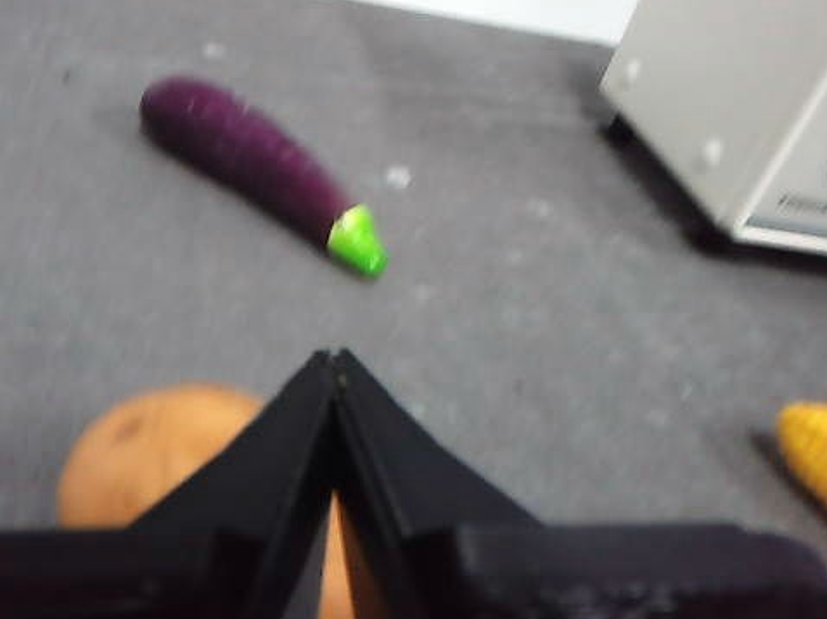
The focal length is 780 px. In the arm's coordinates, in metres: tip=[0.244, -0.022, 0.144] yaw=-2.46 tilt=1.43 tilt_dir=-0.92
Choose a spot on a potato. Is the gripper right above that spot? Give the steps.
Potato: pixel (139, 459)
Spot straight below the gripper: below the image
Offset right in the image ≈ -0.034 m
Offset up in the image ≈ 0.057 m
Image right, in the arm's axes = (cos(yaw), sin(yaw)) = (cos(-2.46), sin(-2.46)) = (-0.777, -0.630)
Image up, in the arm's axes = (-sin(yaw), cos(yaw)) = (0.630, -0.777)
Move = offset right · image right + offset up · image up = -0.034 · (-0.777, -0.630) + 0.057 · (0.630, -0.777) = (0.062, -0.023) m
New position = tip + move = (0.244, -0.022) + (0.062, -0.023) = (0.306, -0.045) m
Length of the move = √(0.062² + (-0.023)²) = 0.066 m
Lined up (within 0.02 m)? 0.066 ≥ 0.02, so no
